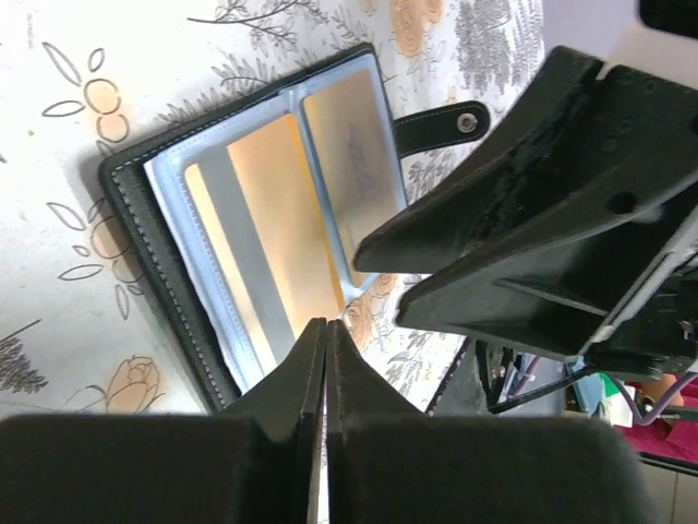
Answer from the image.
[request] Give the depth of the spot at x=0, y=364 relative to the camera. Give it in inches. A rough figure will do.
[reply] about 4 inches
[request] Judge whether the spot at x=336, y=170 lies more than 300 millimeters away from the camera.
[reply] nope
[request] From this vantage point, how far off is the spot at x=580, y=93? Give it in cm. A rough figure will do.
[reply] about 18 centimeters
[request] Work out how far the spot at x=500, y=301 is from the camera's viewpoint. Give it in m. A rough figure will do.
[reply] about 0.17 meters
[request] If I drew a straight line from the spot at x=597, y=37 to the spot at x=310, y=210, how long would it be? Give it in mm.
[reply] about 573 millimeters
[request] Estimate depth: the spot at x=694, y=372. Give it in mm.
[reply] about 388 millimeters
